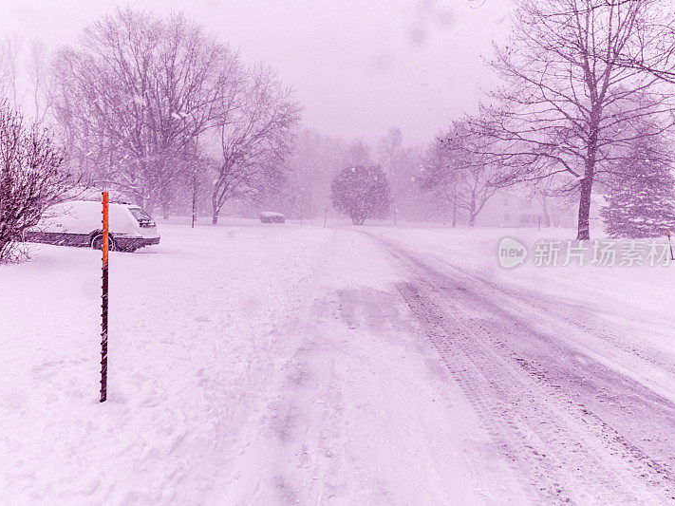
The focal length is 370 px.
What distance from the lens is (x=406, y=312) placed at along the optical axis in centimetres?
626

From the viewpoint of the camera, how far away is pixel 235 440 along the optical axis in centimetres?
264

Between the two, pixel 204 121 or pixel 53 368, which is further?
pixel 204 121

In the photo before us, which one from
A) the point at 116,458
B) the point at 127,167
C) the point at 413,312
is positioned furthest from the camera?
the point at 127,167

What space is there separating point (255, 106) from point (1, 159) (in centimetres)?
2868

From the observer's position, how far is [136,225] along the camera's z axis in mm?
11450

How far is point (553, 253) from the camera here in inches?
559

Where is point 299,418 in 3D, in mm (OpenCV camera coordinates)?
(-306, 1331, 2961)

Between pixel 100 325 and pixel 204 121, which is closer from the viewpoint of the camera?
pixel 100 325

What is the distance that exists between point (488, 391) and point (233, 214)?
2659 inches

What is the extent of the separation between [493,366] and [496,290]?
15.3 ft

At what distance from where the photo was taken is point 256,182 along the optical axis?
33534mm

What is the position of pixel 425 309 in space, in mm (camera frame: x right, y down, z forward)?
(1545, 998, 6485)

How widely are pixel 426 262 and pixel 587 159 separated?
848 cm

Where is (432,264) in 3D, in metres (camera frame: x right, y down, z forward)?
(3.16, 0.38, 12.35)

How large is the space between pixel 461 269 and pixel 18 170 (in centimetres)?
1100

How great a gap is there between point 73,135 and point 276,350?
35184mm

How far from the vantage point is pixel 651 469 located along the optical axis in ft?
8.17

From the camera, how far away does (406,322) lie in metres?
5.71

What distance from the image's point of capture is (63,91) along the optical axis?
3102 centimetres

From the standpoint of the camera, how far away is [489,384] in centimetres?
367

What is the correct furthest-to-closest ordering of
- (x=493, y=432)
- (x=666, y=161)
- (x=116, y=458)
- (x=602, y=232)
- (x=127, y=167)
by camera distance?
(x=602, y=232), (x=127, y=167), (x=666, y=161), (x=493, y=432), (x=116, y=458)

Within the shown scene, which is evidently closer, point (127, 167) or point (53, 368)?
point (53, 368)
